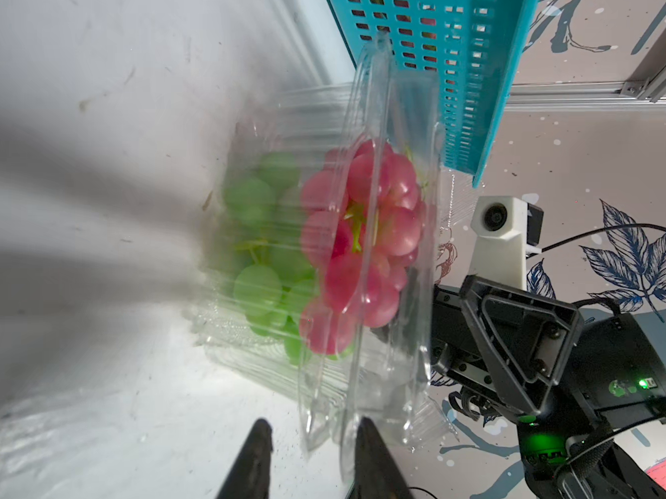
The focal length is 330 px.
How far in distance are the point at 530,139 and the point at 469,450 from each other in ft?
2.104

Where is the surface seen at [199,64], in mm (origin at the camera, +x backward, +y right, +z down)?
(-107, -44, -58)

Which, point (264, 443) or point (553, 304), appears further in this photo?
point (553, 304)

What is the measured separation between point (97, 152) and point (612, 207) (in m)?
0.869

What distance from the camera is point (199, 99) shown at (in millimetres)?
109

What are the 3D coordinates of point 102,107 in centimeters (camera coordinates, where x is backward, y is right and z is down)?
(-7.9, -5.7, -3.3)

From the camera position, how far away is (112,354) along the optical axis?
9.5cm

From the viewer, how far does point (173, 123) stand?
10.1 centimetres

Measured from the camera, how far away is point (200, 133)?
0.113 metres

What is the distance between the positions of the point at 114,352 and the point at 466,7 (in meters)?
0.198

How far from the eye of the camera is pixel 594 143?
73.2 cm

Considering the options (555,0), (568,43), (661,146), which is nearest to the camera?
(555,0)

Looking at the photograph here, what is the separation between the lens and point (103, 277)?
0.289 feet

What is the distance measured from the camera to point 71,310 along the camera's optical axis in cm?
8.2

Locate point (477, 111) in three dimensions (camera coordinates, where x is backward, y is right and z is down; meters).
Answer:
(-0.242, 0.102, -0.092)

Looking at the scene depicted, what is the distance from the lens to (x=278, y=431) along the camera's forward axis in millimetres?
219

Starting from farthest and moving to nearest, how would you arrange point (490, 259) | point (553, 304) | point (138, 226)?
1. point (490, 259)
2. point (553, 304)
3. point (138, 226)

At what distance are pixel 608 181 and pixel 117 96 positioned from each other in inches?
34.55

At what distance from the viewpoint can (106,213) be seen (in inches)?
3.38

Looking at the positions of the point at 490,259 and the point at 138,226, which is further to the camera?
the point at 490,259

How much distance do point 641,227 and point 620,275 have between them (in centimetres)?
9.7

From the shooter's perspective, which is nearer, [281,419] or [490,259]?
[281,419]

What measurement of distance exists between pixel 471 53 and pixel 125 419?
225mm
